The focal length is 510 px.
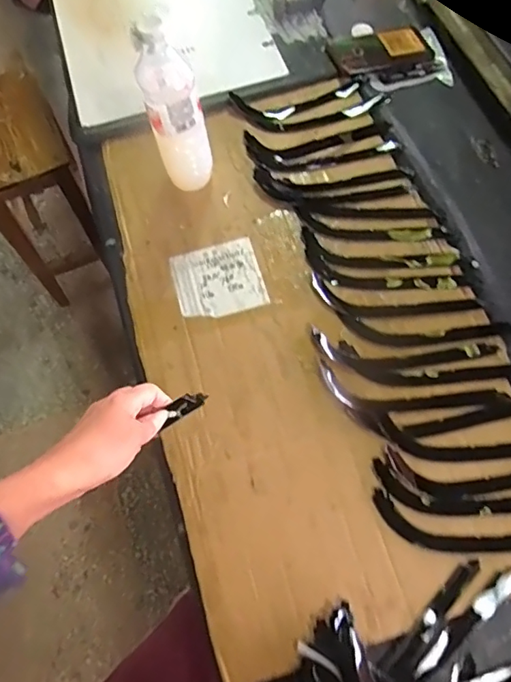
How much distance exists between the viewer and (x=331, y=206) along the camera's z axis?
69.6 centimetres

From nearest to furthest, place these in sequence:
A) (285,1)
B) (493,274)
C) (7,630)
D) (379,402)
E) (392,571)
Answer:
(392,571)
(379,402)
(493,274)
(285,1)
(7,630)

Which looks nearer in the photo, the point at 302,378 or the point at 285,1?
the point at 302,378

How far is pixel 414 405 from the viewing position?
0.581 metres

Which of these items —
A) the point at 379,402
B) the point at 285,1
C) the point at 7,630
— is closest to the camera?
the point at 379,402

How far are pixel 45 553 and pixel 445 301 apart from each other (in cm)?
119.1

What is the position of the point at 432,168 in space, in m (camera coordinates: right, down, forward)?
(0.253, -0.246, 0.725)

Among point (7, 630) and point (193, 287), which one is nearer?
point (193, 287)

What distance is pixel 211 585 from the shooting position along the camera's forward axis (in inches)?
20.25

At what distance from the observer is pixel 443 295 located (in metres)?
0.634

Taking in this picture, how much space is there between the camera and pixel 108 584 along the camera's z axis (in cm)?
128.2

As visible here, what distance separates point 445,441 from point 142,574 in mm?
1006

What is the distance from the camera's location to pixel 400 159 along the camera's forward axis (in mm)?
716

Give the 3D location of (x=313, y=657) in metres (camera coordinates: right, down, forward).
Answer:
(0.053, 0.290, 0.465)

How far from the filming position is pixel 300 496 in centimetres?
54.5

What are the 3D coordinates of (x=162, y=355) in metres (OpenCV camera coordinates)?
(-0.113, 0.018, 0.621)

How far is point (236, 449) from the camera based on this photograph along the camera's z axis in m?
0.569

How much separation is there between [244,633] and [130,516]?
915 millimetres

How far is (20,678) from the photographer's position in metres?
1.196

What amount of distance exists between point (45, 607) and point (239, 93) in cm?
125.1

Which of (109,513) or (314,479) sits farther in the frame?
(109,513)

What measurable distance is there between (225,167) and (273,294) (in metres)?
0.212

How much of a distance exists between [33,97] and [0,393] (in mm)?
851
